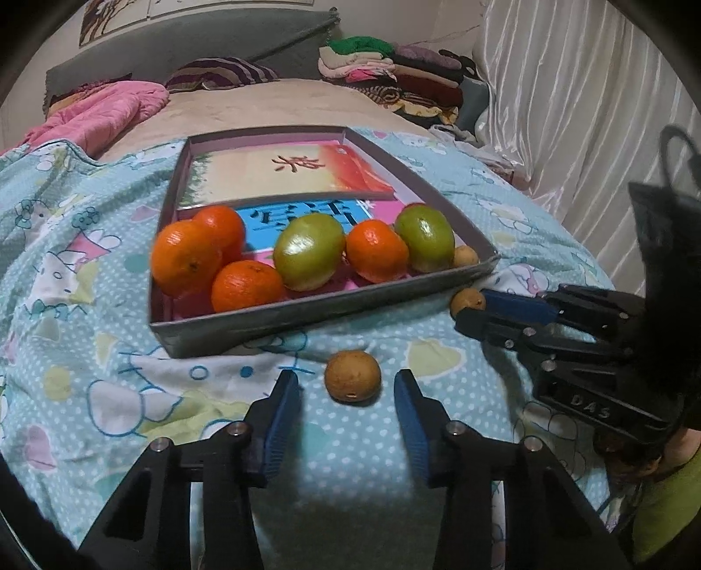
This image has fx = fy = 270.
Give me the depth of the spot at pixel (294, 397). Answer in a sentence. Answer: Along the camera's viewing axis, the spot at pixel (294, 397) is 107 millimeters out.
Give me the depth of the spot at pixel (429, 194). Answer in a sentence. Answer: Along the camera's viewing axis, the spot at pixel (429, 194) is 234 millimeters out.
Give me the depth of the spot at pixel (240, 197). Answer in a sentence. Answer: Along the camera's viewing axis, the spot at pixel (240, 197) is 200 millimeters out.
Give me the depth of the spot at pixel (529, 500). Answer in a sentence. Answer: Along the camera's viewing axis, the spot at pixel (529, 500) is 42 millimeters out.
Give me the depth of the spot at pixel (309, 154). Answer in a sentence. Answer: Along the camera's viewing axis, the spot at pixel (309, 154) is 279 millimeters out.
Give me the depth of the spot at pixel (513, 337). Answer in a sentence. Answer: Along the camera's viewing axis, the spot at pixel (513, 337) is 124 millimeters out.
